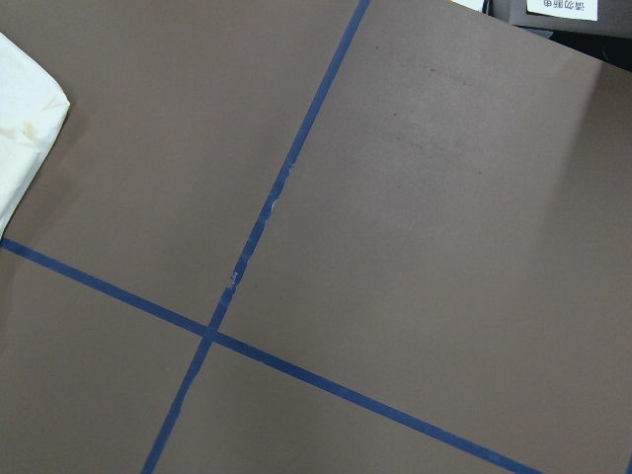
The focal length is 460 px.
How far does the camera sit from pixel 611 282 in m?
0.432

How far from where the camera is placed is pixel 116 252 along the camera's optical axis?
43.2cm

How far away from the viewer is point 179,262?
0.431 metres

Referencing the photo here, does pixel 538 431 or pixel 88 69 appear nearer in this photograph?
pixel 538 431

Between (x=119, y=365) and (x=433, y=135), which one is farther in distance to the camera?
(x=433, y=135)

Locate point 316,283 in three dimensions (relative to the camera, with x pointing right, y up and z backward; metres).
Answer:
(-0.001, -0.045, -0.429)

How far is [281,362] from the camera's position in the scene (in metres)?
0.420

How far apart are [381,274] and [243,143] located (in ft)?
0.604

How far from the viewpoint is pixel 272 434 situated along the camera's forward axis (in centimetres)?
41.2

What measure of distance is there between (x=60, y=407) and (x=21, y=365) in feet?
0.175

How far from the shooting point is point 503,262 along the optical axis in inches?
17.07

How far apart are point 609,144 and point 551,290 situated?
15.8cm

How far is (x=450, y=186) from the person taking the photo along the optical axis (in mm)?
442

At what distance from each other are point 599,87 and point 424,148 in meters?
0.190

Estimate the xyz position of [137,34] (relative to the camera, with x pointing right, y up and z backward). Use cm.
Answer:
(-18.1, 20.4, -46.0)

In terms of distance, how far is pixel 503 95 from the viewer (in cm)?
45.4

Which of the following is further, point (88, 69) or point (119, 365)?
point (88, 69)

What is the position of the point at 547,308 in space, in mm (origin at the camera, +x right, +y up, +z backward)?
(216, -69, -428)

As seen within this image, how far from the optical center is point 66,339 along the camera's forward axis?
420 millimetres

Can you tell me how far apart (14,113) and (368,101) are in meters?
0.349

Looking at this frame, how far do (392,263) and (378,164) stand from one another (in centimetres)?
9.7
